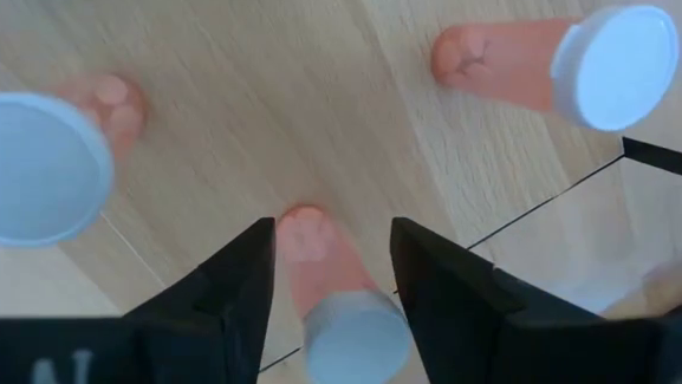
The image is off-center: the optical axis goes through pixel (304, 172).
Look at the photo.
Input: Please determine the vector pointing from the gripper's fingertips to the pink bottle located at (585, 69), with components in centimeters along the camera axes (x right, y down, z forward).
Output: (4.9, -4.0, -2.9)
